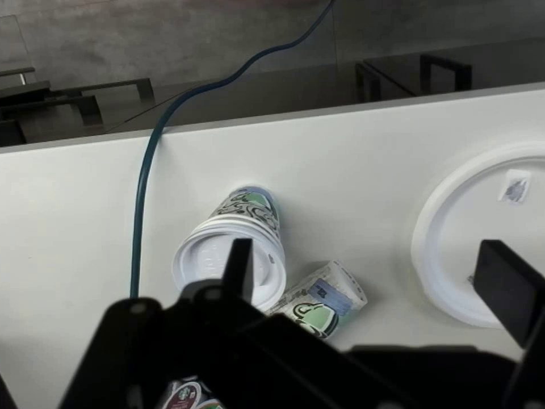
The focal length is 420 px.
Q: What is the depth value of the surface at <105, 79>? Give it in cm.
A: Roughly 136.2 cm.
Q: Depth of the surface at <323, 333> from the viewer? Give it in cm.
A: Roughly 44.0 cm.
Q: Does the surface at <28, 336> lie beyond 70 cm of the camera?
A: No.
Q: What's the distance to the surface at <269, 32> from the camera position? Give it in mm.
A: Roughly 1241 mm.
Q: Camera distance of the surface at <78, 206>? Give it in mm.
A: Roughly 494 mm.
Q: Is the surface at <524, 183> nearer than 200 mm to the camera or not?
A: No.
